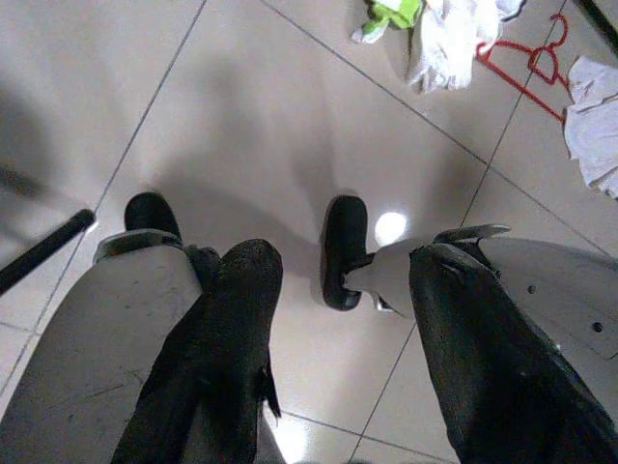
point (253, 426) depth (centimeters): 7.1
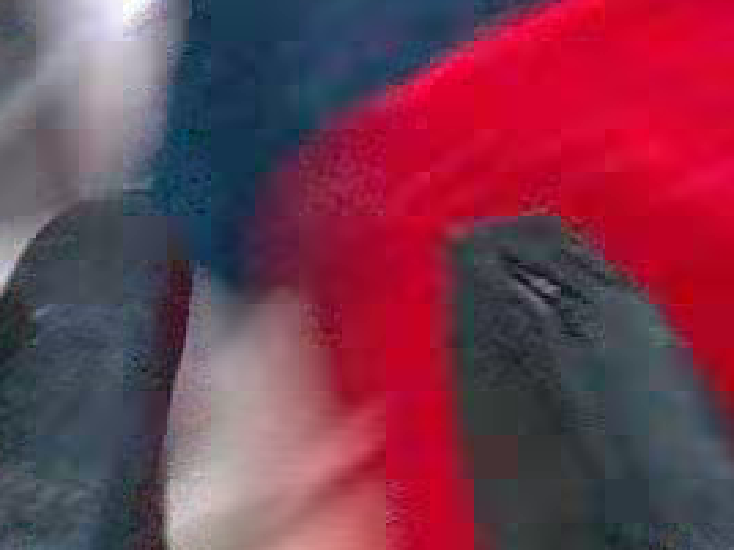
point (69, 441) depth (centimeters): 6.4
